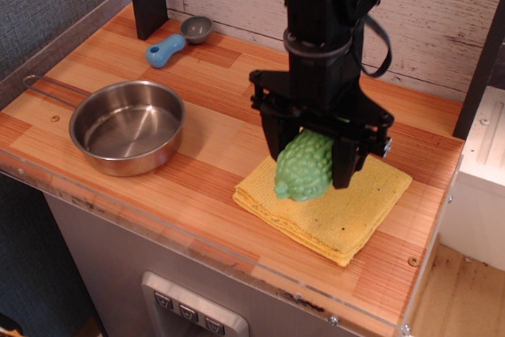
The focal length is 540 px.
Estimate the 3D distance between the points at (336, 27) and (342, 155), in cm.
8.5
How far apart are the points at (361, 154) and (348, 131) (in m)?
0.019
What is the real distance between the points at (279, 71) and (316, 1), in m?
0.086
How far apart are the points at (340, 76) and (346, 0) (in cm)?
6.1
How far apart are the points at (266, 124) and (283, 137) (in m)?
0.018
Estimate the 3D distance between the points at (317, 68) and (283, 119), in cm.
6.5
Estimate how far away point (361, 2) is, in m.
0.299
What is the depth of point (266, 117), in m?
0.371
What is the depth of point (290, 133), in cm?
39.2
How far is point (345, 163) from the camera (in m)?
0.349
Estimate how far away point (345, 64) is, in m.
0.333
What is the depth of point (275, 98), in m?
0.367
